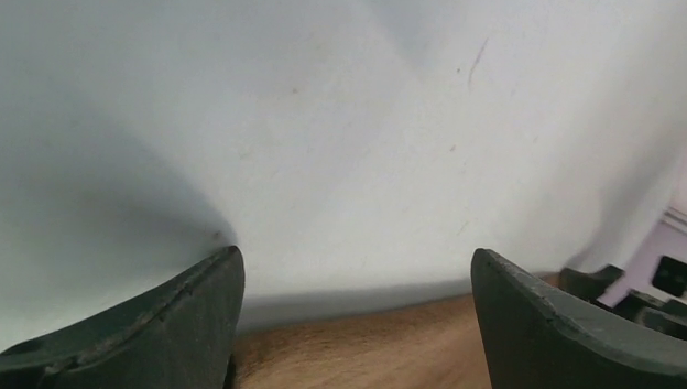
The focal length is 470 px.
Checking: how far is the spot at pixel 290,265 from my camera right now? Roughly is fine.
17 centimeters.
Which is the closer of the two, the spot at pixel 409,132 or the spot at pixel 541,196?
That would be the spot at pixel 409,132.
Estimate depth: the spot at pixel 284,12. Roughly is fine.
12 centimeters from the camera.
Does the camera see the spot at pixel 604,161 from a shorter distance than the spot at pixel 26,65? (Y/N)
N
What's the length of the vector from the spot at pixel 284,12 to the spot at pixel 641,35? Roughly is fine.
That's roughly 28 centimeters.
How much distance lies between the spot at pixel 290,265 and the spot at pixel 604,161, point to point? Roughly is fine.
They're about 34 centimeters apart.
